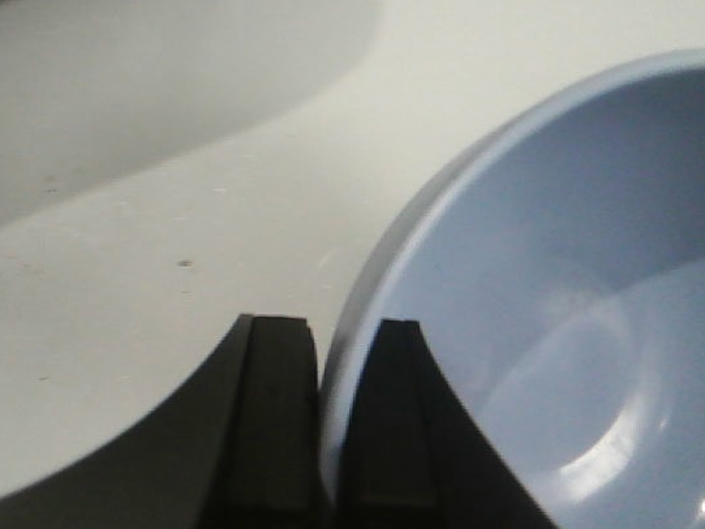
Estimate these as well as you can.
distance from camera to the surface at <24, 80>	0.269 m.
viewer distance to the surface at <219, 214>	0.274 m.
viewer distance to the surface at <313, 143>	0.280 m.
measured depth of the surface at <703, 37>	0.301 m.
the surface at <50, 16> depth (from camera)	0.271 m.
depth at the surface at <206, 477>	0.071 m.
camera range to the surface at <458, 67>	0.289 m.
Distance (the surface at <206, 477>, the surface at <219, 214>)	0.212 m.
